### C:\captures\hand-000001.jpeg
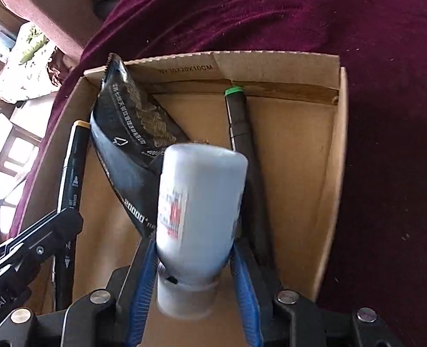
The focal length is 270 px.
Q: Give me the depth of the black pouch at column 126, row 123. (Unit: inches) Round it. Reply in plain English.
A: The distance between the lens and the black pouch at column 126, row 123 is 6 in.
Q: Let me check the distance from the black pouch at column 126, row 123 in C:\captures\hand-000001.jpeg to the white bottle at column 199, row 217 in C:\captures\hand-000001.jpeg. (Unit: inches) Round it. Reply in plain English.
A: The estimated distance from the white bottle at column 199, row 217 in C:\captures\hand-000001.jpeg to the black pouch at column 126, row 123 in C:\captures\hand-000001.jpeg is 3 in.
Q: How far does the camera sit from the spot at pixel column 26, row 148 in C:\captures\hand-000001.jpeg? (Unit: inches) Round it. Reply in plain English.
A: The camera sees the spot at pixel column 26, row 148 in C:\captures\hand-000001.jpeg at a depth of 49 in.
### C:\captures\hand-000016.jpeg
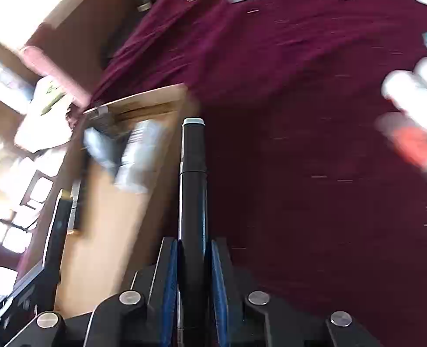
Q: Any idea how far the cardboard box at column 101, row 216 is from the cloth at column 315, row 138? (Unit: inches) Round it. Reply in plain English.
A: The straight-line distance between the cardboard box at column 101, row 216 and the cloth at column 315, row 138 is 10 in.
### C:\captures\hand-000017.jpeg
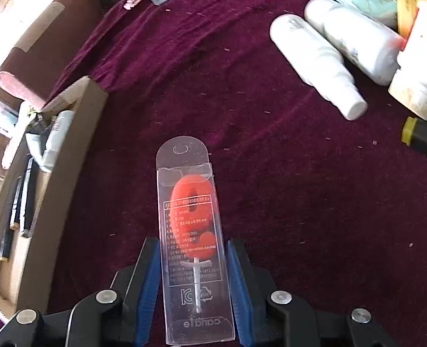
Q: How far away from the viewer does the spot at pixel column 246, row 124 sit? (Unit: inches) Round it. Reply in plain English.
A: Relative to the camera, the spot at pixel column 246, row 124 sits at a depth of 7 in.
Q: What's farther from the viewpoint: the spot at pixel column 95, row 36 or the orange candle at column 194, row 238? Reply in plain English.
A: Out of the spot at pixel column 95, row 36 and the orange candle at column 194, row 238, the one further from the camera is the spot at pixel column 95, row 36.
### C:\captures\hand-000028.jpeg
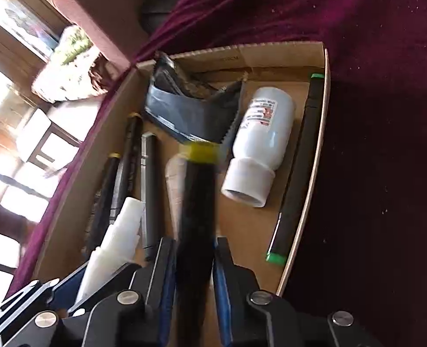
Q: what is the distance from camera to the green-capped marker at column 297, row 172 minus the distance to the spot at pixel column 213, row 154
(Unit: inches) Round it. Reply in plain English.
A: The green-capped marker at column 297, row 172 is more remote from the camera than the spot at pixel column 213, row 154 by 2 in.
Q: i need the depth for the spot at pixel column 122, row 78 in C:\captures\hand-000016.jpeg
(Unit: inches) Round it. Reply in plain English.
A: The camera is separated from the spot at pixel column 122, row 78 in C:\captures\hand-000016.jpeg by 17 in.
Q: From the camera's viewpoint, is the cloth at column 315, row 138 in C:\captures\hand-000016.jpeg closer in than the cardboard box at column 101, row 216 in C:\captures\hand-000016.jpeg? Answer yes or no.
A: yes
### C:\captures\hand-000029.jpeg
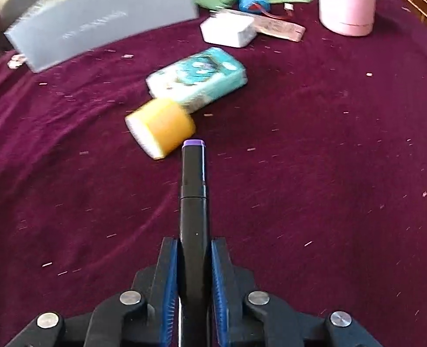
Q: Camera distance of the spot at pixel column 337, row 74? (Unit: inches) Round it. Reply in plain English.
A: The spot at pixel column 337, row 74 sits 9 in from the camera.
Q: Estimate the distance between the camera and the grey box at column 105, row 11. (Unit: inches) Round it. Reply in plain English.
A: The grey box at column 105, row 11 has a depth from the camera of 12 in.
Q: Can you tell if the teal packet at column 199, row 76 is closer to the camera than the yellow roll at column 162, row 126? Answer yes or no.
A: no
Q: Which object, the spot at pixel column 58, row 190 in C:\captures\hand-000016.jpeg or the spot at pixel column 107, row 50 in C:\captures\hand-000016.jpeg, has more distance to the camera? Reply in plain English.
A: When the spot at pixel column 58, row 190 in C:\captures\hand-000016.jpeg and the spot at pixel column 107, row 50 in C:\captures\hand-000016.jpeg are compared by camera distance, the farther is the spot at pixel column 107, row 50 in C:\captures\hand-000016.jpeg.
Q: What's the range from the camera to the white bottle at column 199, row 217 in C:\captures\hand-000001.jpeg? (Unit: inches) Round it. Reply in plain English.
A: Relative to the camera, the white bottle at column 199, row 217 in C:\captures\hand-000001.jpeg sits at a depth of 4 in.
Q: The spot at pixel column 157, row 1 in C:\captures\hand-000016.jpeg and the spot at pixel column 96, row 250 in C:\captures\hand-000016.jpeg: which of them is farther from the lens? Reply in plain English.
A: Of the spot at pixel column 157, row 1 in C:\captures\hand-000016.jpeg and the spot at pixel column 96, row 250 in C:\captures\hand-000016.jpeg, the one farther from the camera is the spot at pixel column 157, row 1 in C:\captures\hand-000016.jpeg.
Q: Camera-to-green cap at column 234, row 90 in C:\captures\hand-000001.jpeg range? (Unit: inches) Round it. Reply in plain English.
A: The photo places the green cap at column 234, row 90 in C:\captures\hand-000001.jpeg at a depth of 6 in.
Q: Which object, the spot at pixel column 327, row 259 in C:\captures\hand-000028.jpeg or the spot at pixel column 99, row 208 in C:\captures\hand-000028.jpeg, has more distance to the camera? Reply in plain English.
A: Of the spot at pixel column 327, row 259 in C:\captures\hand-000028.jpeg and the spot at pixel column 99, row 208 in C:\captures\hand-000028.jpeg, the one sitting further away is the spot at pixel column 99, row 208 in C:\captures\hand-000028.jpeg.
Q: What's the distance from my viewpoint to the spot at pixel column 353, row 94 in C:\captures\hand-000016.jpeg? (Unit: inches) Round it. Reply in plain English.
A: The spot at pixel column 353, row 94 in C:\captures\hand-000016.jpeg has a depth from the camera of 8 in.
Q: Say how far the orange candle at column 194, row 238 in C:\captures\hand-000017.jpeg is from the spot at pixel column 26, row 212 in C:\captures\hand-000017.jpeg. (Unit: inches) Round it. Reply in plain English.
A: The straight-line distance between the orange candle at column 194, row 238 in C:\captures\hand-000017.jpeg and the spot at pixel column 26, row 212 in C:\captures\hand-000017.jpeg is 11 in.
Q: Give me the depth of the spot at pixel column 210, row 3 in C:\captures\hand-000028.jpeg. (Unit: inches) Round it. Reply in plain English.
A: The spot at pixel column 210, row 3 in C:\captures\hand-000028.jpeg has a depth from the camera of 13 in.
